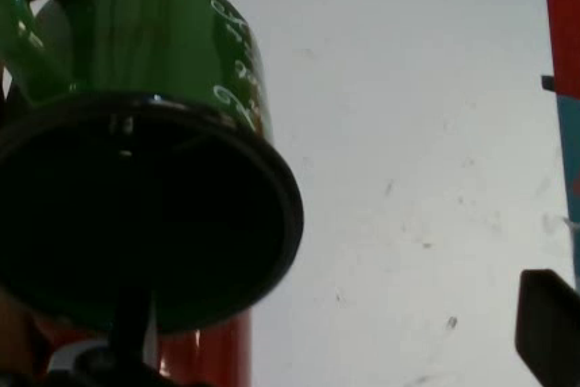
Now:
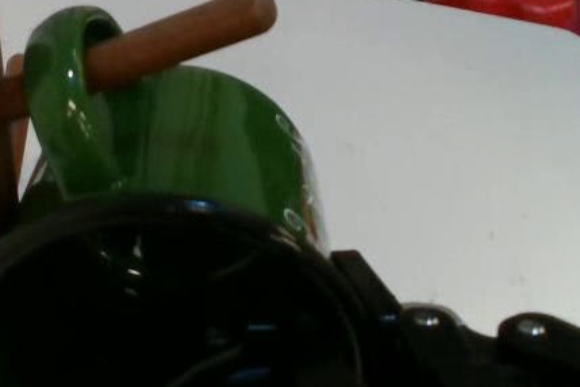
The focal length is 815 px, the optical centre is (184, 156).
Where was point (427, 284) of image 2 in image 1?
[386, 172]
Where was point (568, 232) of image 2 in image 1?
[515, 115]
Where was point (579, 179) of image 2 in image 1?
[525, 66]
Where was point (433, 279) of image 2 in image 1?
[391, 166]
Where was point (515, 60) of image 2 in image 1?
out of view
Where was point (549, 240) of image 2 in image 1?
[497, 123]
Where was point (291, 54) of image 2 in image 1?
out of view
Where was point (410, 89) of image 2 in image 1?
out of view
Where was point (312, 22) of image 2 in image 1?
out of view
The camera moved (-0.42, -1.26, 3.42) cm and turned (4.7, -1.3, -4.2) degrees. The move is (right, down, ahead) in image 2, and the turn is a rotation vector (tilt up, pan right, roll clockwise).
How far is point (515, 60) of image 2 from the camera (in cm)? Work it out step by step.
Same point in image 1: out of view, so can't triangulate
Depth by eye: about 63.7 cm
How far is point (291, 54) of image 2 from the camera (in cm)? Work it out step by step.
Same point in image 1: out of view, so can't triangulate
Depth by eye: about 63.3 cm
